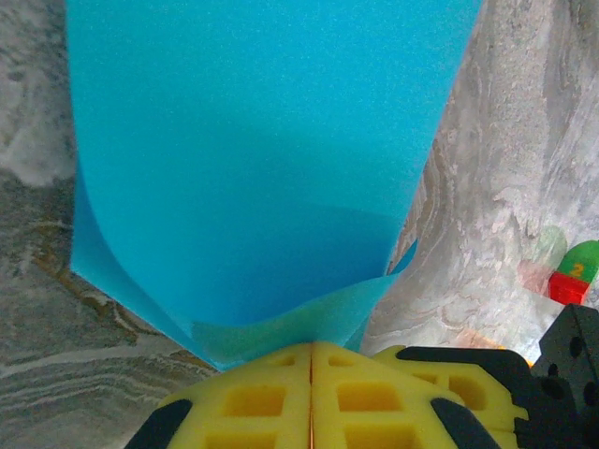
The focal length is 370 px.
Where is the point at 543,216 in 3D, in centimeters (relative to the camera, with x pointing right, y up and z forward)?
(17.8, 0.6, 27.1)

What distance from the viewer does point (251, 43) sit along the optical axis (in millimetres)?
65

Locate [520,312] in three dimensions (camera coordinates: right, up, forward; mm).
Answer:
(204, -83, 342)

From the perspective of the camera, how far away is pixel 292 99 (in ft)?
0.248

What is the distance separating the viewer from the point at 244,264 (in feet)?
0.267

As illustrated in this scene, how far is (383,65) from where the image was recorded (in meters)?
0.088

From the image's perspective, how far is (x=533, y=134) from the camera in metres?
0.190

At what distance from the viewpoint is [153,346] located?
0.249ft

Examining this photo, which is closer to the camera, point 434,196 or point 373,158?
point 373,158

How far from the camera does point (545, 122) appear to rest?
0.198 metres

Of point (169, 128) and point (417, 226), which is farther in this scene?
point (417, 226)

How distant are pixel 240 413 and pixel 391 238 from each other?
0.238 feet

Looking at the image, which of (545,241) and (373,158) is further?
(545,241)

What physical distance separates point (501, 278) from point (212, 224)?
0.233m

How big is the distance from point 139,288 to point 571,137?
0.933 ft

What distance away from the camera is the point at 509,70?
5.72 inches

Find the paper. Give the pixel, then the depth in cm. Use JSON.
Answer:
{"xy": [253, 159], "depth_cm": 7.4}

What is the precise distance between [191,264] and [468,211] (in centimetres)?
13.6
